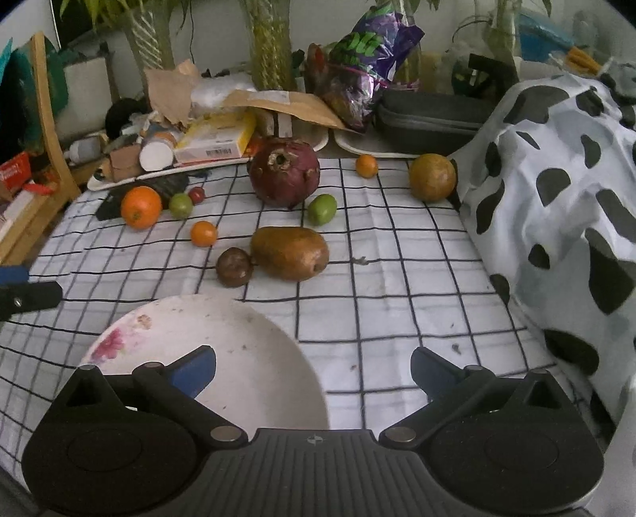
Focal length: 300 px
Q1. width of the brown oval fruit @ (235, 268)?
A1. 3.1 cm

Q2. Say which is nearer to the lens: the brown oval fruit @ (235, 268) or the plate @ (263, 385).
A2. the plate

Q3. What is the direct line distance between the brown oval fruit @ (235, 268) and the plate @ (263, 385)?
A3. 10.6 cm

